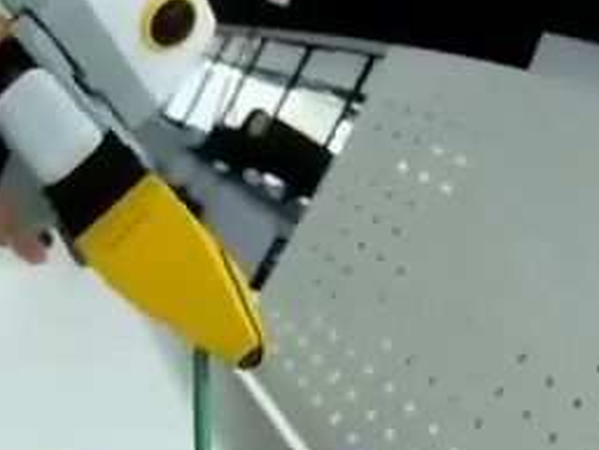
Operator: From this vantage point, how far off is the spot at x=259, y=183?
Robot: Estimated at 284.3 centimeters.
Operator: Could you figure out which of the spot at x=87, y=444 and the spot at x=399, y=54 is farther away?
Robot: The spot at x=399, y=54 sits farther back.
Operator: The spot at x=593, y=134 or the spot at x=64, y=441: which one is farther away from the camera?
Robot: The spot at x=593, y=134 is the farther one.
Operator: how far away is the spot at x=586, y=285 from the spot at x=593, y=134
Robot: That's roughly 10.6 centimeters.
Operator: the depth at the spot at x=523, y=262?
Robot: The depth is 32.1 centimeters.
Operator: Taking depth into account, what's the distance between the spot at x=523, y=262 and the spot at x=259, y=183?
Robot: Just about 256.5 centimeters.
Operator: Could you estimate how far the spot at x=586, y=285 is from the camera?
Robot: The spot at x=586, y=285 sits about 28.2 centimeters away.
